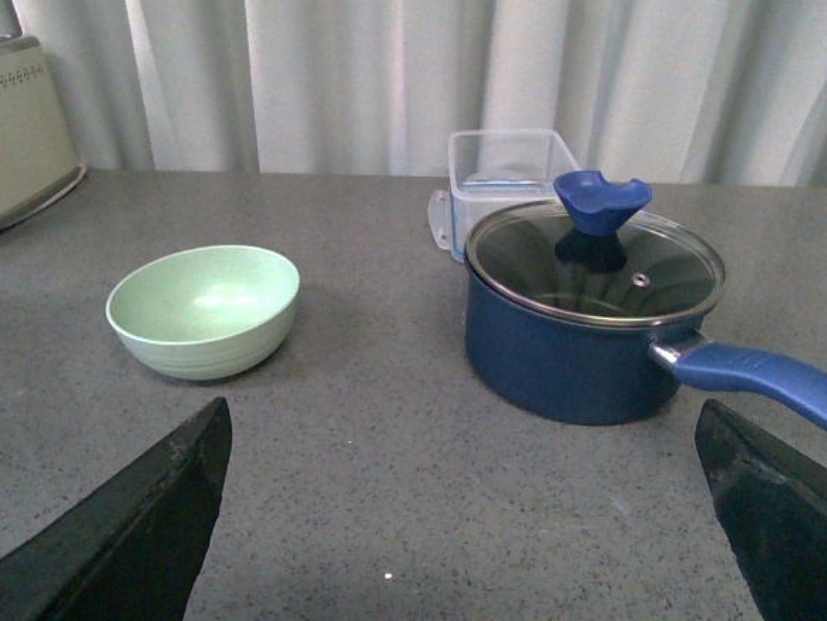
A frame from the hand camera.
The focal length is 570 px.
[request] Is less or more of the long handle found on the photo's right half than on its left half?
[reply] more
[request] Turning the picture 90 degrees clockwise into portrait, which half would hold the long handle, the top or bottom?
[reply] bottom
